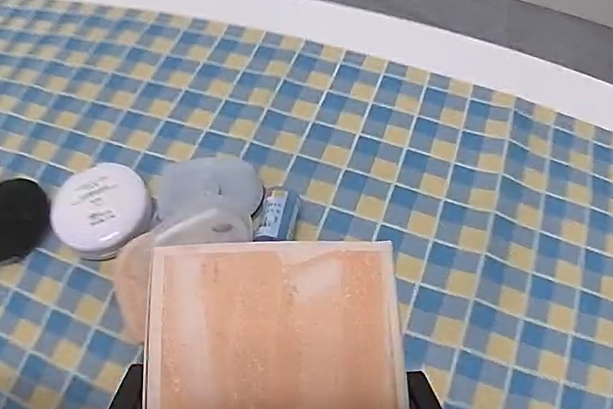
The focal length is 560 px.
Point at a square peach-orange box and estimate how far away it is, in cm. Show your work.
Position in the image: (272, 368)
Opposite edges: (144, 375), (403, 365)
Size in pixels = √((403 - 144)² + (375 - 365)²) = 259 px
True size ≈ 4.9 cm
Distance from the camera = focal length × true size / size in pixels = 560 × 4.9 / 259 = 10.6 cm
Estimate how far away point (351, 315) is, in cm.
10.6
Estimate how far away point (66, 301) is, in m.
0.287
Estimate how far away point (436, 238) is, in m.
0.289
